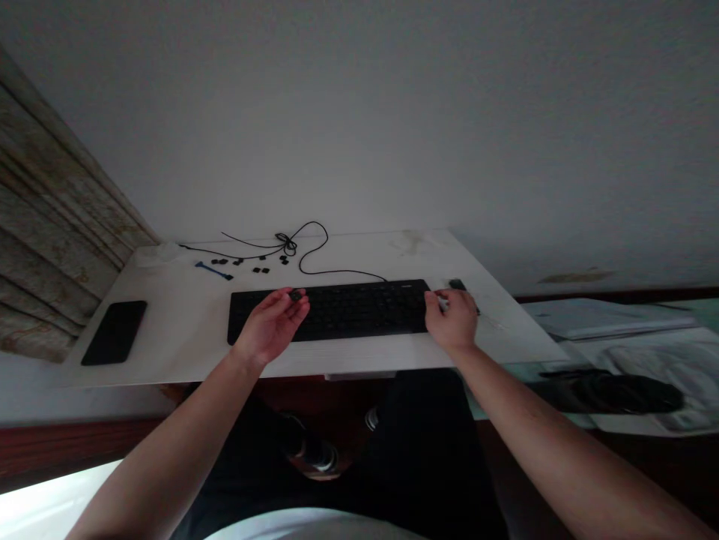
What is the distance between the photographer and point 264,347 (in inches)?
11.50

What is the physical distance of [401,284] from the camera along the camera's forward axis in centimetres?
54.6

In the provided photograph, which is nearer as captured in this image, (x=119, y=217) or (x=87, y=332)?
(x=87, y=332)

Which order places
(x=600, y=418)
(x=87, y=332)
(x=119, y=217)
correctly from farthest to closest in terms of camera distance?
(x=600, y=418) > (x=119, y=217) > (x=87, y=332)

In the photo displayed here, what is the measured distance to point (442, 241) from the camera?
682 mm

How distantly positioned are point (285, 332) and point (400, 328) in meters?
0.234

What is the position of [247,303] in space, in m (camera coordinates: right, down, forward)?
(-0.227, 0.092, 0.435)

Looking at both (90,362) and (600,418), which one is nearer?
(90,362)

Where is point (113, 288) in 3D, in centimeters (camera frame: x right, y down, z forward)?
(-55.4, 5.8, 39.6)

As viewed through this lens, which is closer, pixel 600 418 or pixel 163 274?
pixel 163 274

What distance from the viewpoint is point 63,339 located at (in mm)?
290

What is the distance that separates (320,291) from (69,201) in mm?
518

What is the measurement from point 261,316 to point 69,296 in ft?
1.300

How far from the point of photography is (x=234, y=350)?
0.275 meters

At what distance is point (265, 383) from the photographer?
2.703 ft

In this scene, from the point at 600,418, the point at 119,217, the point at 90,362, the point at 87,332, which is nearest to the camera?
the point at 90,362

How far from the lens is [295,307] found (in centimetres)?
35.3

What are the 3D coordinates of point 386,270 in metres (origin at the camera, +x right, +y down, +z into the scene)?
(0.053, 0.002, 0.590)

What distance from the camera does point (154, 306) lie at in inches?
15.49

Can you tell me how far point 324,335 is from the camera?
1.398 feet

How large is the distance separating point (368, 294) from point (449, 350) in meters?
0.175

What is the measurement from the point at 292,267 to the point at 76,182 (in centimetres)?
46.5

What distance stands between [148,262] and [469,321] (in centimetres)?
69.3
